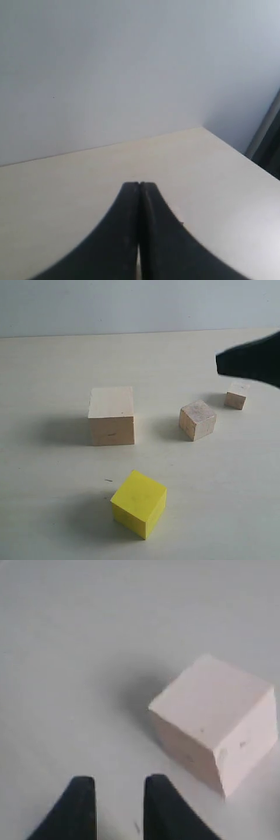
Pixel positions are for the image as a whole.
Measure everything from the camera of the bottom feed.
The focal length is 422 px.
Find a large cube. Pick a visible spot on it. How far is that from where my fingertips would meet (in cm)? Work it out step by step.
Where the fingertips would meet: pixel (120, 808), depth ≈ 12.0 cm
Large cube: pixel (214, 720), depth ≈ 36.6 cm
Ahead = object depth − fingertip depth = 36.6 − 12.0 = 24.6 cm
Right of the fingertips ≈ 8.4 cm
Down from the fingertips ≈ -0.7 cm
Straight-line distance = √(ahead² + right² + down²) = √(24.6² + 8.4² + (-0.7)²) = 26.0 cm
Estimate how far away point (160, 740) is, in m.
0.47
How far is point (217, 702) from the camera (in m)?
0.38
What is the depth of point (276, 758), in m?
0.41
